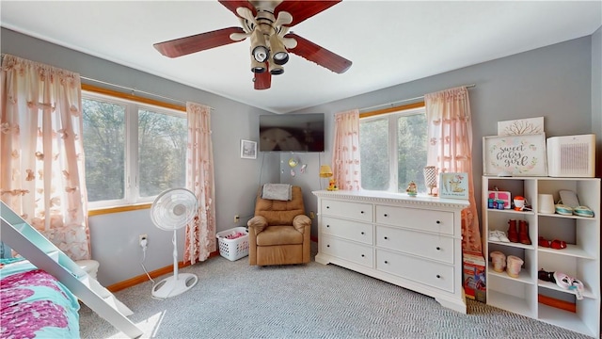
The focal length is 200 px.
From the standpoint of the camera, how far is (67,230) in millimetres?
1736

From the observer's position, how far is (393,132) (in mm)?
2676

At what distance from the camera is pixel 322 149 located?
3.11 m

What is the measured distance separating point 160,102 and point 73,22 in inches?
35.9

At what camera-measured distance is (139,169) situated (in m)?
2.26

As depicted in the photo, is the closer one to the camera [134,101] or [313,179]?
[134,101]

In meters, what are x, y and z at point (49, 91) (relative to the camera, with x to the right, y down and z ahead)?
(-2.11, -0.65, 1.68)

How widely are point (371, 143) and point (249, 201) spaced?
212 centimetres

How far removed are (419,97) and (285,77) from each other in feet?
5.28

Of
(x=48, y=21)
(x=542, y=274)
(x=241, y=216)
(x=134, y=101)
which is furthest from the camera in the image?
(x=241, y=216)

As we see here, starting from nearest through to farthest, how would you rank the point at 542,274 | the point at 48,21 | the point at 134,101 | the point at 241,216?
the point at 48,21, the point at 542,274, the point at 134,101, the point at 241,216

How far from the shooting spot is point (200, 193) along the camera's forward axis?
8.55ft

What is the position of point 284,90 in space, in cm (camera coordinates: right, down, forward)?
(-23, -109, 279)

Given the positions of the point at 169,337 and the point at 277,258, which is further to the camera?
the point at 277,258

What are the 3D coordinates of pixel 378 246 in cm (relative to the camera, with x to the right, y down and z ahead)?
(86, 85, 223)

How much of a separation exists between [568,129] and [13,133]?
451 centimetres

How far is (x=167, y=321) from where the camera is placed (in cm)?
164

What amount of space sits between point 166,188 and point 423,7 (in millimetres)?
3020

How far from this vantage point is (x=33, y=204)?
1.60m

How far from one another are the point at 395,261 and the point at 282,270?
1287mm

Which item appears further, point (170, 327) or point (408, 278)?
point (408, 278)

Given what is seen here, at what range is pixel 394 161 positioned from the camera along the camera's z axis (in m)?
2.67

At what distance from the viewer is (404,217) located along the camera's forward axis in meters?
2.06
